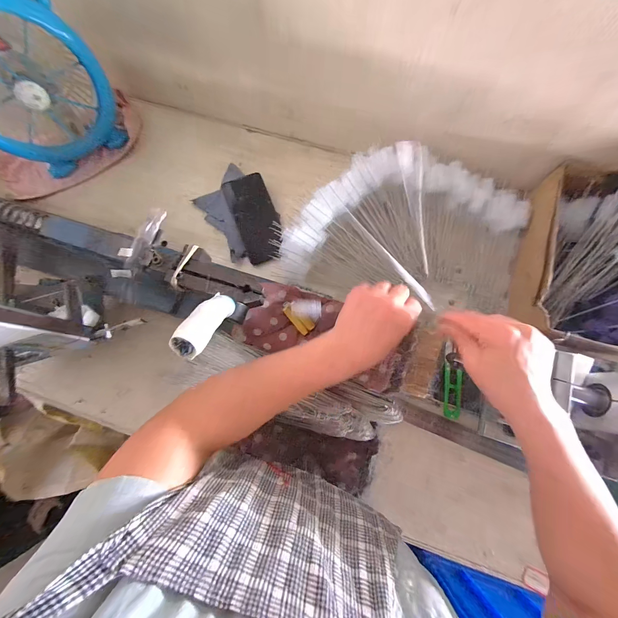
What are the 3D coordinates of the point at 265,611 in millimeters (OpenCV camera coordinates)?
(-27, 184, 171)

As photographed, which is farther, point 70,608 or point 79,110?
point 79,110

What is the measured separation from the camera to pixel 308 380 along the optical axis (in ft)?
1.006

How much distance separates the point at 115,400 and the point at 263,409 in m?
0.317

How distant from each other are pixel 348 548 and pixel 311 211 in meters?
0.413

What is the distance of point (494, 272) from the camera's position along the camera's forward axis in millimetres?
478

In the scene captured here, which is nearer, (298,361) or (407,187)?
(298,361)

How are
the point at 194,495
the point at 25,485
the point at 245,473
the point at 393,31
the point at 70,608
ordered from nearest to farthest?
1. the point at 70,608
2. the point at 194,495
3. the point at 245,473
4. the point at 393,31
5. the point at 25,485

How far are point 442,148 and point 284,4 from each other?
0.308m

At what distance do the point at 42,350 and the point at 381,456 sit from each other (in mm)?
492

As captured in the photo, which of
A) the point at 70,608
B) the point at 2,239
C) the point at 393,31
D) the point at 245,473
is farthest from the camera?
the point at 2,239

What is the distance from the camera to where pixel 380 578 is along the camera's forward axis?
0.220 m

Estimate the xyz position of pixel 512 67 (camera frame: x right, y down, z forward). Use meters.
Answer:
(0.262, -0.312, 0.363)

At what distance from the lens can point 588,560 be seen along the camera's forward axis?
22.9cm

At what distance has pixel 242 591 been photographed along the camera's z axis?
0.587ft

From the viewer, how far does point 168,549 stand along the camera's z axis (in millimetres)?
183

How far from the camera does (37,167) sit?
0.595 meters

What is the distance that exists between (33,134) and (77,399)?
1.581ft

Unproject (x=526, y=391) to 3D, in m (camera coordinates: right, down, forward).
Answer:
(0.195, 0.074, 0.252)

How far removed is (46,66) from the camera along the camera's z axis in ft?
1.511

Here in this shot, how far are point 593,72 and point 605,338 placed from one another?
0.346 meters

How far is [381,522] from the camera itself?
27.9cm

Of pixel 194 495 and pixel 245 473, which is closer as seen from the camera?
pixel 194 495
